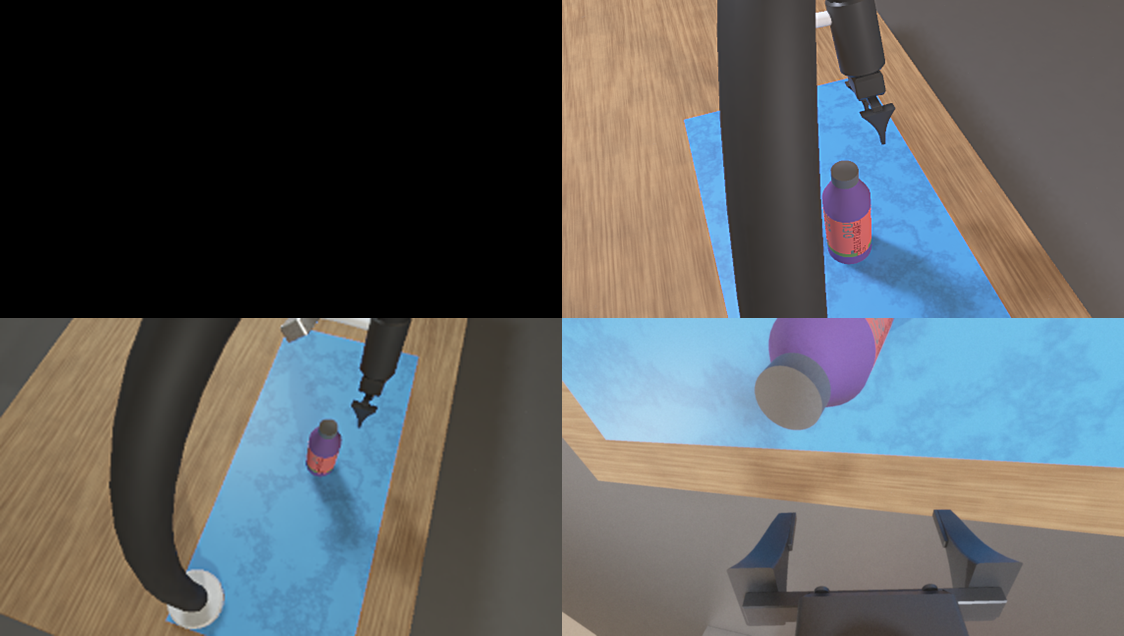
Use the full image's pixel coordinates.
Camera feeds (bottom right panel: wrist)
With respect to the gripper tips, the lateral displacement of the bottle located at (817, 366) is 0.020m left.
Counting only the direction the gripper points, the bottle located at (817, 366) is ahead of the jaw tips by 0.028m.
